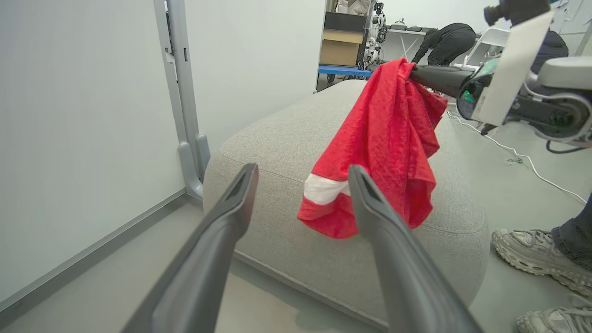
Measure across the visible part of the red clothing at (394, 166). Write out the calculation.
Physical span ≈ 12.2 cm
Edge pixels: (338, 130), (432, 190)
Apparent span = √((432 − 338)² + (190 − 130)²) = 112 px
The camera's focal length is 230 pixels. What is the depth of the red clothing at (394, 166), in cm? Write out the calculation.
Depth = focal length × physical span ÷ apparent span = 230 × 12.2 ÷ 112 = 25.1 cm
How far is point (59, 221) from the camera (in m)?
0.44
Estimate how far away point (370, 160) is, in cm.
25.2
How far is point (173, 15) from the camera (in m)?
0.54
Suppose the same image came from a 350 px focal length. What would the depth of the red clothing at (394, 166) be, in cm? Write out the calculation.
Depth = focal length × physical span ÷ apparent span = 350 × 12.2 ÷ 112 = 38.1 cm
